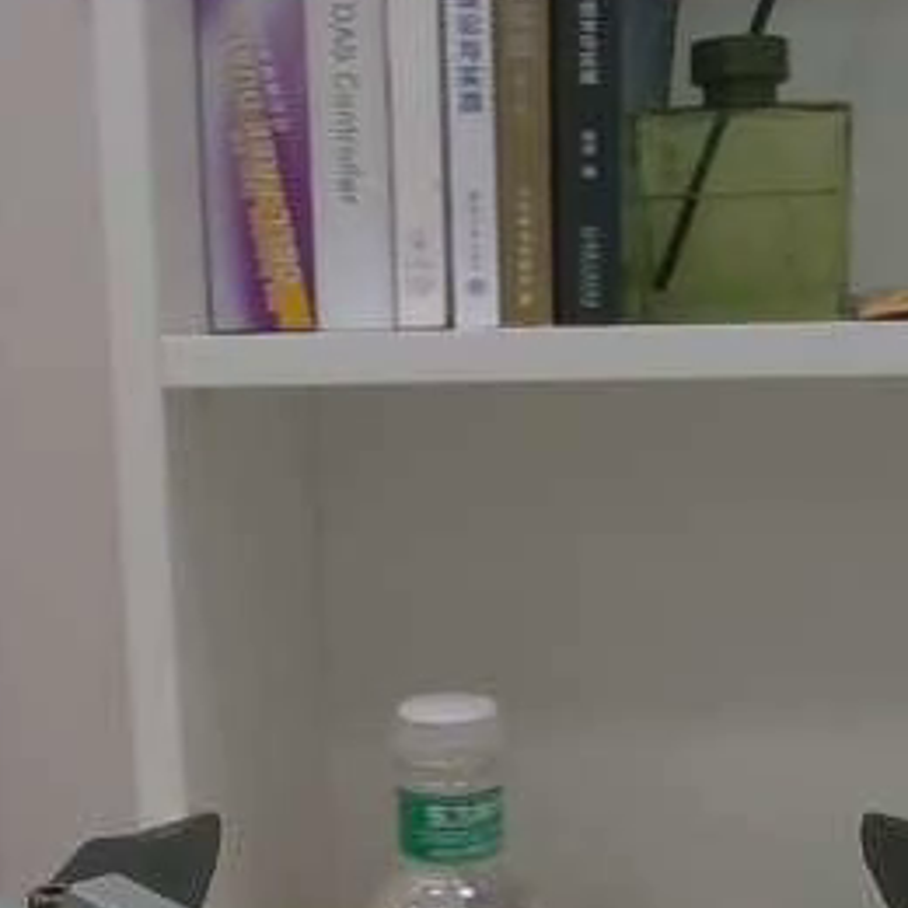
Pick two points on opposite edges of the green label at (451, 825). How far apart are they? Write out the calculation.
True size ≈ 3.8 cm
Edges: (399, 825), (501, 825)
Apparent size = 501 − 399 = 102 px
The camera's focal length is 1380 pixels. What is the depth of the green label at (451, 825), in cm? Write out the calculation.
Depth = focal length × true size / apparent size = 1380 × 3.8 / 102 = 51.4 cm
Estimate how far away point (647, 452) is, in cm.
70.4
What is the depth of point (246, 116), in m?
0.524
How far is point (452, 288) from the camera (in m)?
0.521
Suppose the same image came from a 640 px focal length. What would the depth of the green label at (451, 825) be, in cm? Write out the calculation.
Depth = focal length × true size / apparent size = 640 × 3.8 / 102 = 23.8 cm
